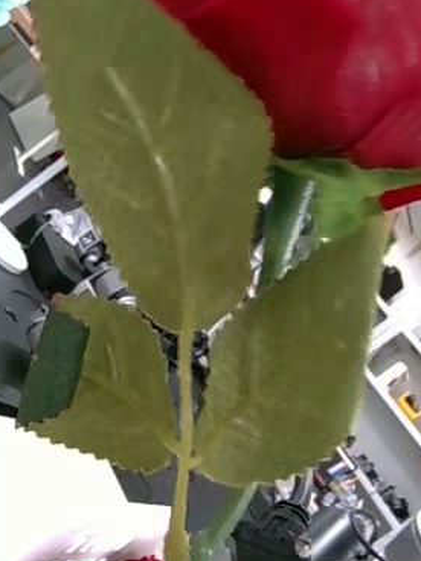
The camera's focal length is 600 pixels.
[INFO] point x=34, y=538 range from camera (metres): 0.5
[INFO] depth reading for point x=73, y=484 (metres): 0.8
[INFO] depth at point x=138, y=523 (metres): 0.7
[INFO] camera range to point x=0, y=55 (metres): 5.4
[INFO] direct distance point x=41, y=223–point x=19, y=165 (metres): 1.3
